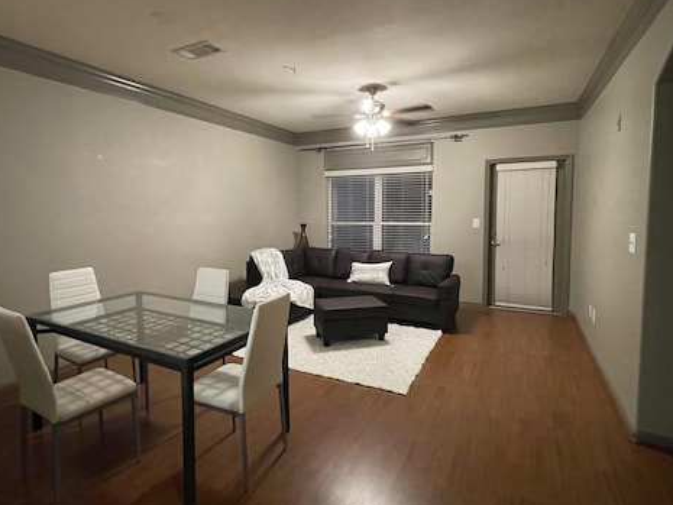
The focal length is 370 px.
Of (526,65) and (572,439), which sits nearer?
(572,439)

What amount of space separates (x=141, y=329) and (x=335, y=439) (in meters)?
1.35

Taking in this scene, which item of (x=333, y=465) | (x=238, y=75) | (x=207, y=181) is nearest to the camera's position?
(x=333, y=465)

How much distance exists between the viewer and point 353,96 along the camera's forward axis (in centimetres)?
408

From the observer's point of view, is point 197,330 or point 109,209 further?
point 109,209

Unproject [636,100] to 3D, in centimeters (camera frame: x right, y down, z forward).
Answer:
(194, -99, 235)

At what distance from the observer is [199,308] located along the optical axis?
2619 millimetres

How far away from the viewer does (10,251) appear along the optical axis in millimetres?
2860

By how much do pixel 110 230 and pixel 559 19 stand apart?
159 inches

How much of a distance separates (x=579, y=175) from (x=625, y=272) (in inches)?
96.7

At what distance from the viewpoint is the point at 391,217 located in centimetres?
579

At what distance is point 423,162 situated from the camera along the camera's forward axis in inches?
213

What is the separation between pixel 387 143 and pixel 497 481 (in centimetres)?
456

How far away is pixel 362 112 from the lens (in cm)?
479

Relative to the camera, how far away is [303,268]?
18.7 ft

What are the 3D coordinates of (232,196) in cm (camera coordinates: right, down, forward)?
(-140, -77, 496)

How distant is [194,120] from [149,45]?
5.10ft

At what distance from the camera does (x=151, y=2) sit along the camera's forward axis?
220cm

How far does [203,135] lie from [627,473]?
15.6 feet

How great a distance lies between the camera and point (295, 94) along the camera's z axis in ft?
13.2

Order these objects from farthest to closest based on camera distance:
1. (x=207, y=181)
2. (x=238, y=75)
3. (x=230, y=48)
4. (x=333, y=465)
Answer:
1. (x=207, y=181)
2. (x=238, y=75)
3. (x=230, y=48)
4. (x=333, y=465)

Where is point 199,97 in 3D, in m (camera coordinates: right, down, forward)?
(-1.55, -1.76, 4.12)

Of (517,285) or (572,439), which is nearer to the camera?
(572,439)
